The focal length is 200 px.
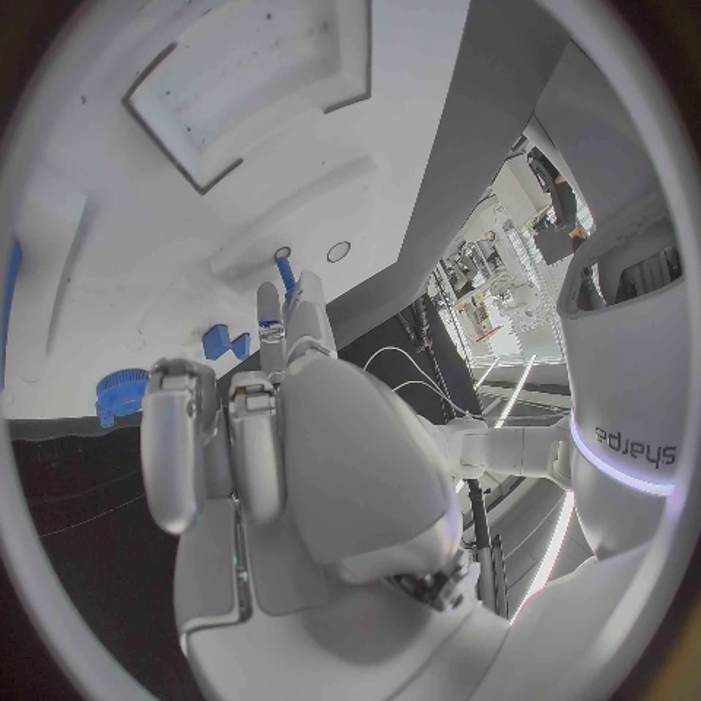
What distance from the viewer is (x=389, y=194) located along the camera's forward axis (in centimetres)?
13.3

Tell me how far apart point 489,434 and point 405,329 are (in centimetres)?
47.2

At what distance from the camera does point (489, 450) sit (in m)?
0.350

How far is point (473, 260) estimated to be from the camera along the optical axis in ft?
9.535

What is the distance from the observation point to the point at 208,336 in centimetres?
14.4

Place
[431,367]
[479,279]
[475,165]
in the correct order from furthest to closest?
[479,279] → [431,367] → [475,165]

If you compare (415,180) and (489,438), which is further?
(489,438)

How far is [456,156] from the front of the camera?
12.3 cm

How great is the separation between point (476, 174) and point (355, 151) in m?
0.173

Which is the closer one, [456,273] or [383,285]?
[383,285]

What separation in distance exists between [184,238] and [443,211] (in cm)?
25.3

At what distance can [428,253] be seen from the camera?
1.014ft

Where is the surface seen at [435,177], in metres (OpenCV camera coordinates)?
(0.082, -0.123, 0.139)

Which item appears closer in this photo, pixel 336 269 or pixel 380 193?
pixel 380 193

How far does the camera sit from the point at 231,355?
0.751 ft

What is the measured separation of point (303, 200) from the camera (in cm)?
9.8

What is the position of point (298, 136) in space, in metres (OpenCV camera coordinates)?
(-0.020, -0.074, 0.065)

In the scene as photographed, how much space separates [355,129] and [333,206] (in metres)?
0.044

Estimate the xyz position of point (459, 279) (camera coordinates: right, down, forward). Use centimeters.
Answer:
(205.6, -99.9, 308.8)

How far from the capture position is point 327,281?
202 millimetres

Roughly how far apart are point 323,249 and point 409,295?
1.460 feet

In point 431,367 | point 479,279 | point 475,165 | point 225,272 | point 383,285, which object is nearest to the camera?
point 225,272

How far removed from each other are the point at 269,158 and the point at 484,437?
1.689 ft
